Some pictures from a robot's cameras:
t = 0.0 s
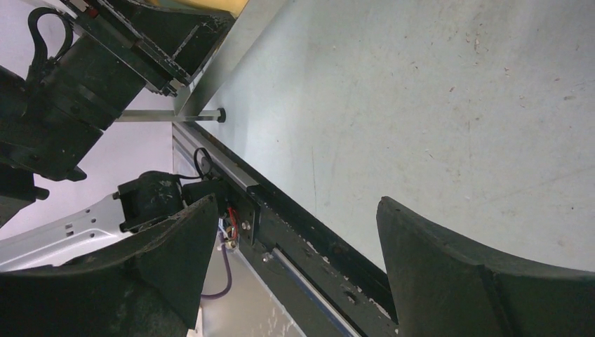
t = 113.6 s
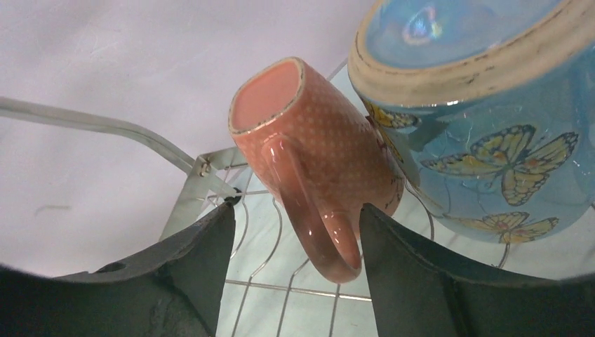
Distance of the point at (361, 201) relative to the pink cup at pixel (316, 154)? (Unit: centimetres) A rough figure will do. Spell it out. Four centimetres.
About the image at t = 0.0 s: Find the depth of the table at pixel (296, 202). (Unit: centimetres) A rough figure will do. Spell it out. Thirty-six centimetres.
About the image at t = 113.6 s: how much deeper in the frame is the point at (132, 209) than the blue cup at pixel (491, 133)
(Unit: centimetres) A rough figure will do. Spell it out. Thirty-four centimetres.
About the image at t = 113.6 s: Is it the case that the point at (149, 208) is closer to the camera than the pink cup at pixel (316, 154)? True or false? False.
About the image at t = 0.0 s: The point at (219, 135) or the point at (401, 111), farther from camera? The point at (219, 135).
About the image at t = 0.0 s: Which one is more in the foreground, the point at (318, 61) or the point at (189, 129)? The point at (318, 61).
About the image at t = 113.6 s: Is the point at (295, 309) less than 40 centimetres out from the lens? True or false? True.
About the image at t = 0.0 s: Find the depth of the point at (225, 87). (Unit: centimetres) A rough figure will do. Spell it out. Forty-seven centimetres.
